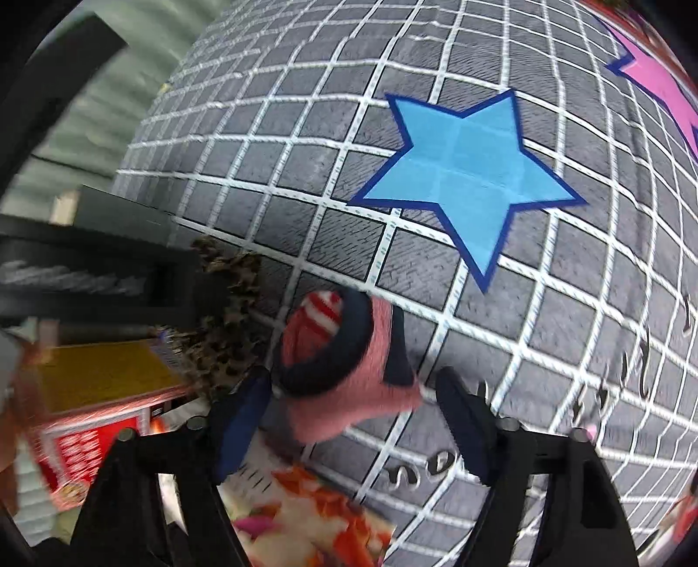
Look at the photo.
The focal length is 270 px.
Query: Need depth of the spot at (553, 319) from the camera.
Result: It's about 9.9 centimeters away.
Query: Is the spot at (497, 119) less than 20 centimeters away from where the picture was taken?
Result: Yep
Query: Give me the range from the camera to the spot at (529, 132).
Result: Roughly 10.1 centimeters.
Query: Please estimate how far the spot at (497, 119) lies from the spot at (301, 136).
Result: Somewhere around 11.5 centimeters.
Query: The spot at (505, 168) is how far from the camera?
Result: Maybe 10.7 centimeters.
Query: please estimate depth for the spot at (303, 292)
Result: About 13.6 centimeters from the camera.
